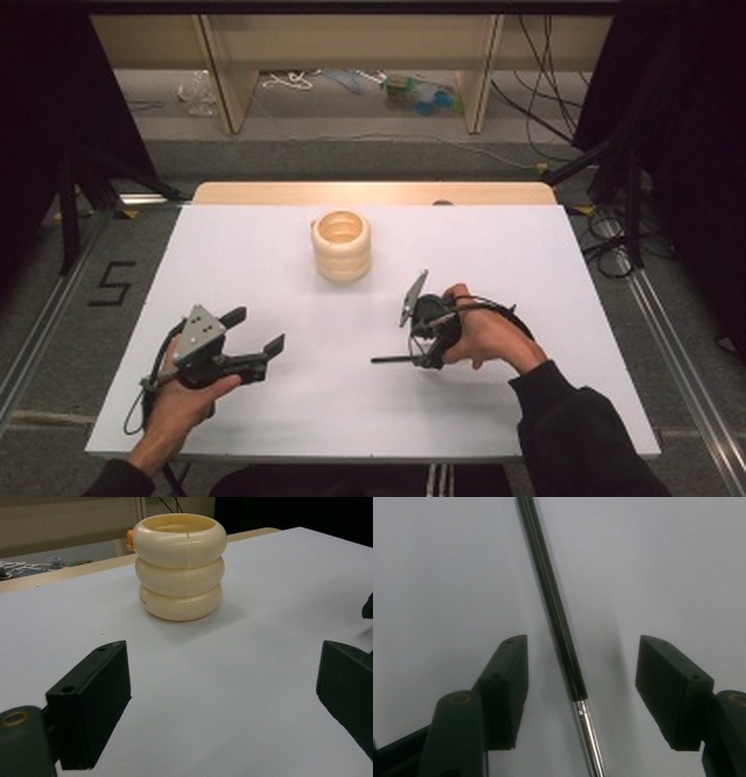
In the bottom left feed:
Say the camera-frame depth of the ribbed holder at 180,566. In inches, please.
9.8in

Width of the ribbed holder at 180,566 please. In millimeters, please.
97mm

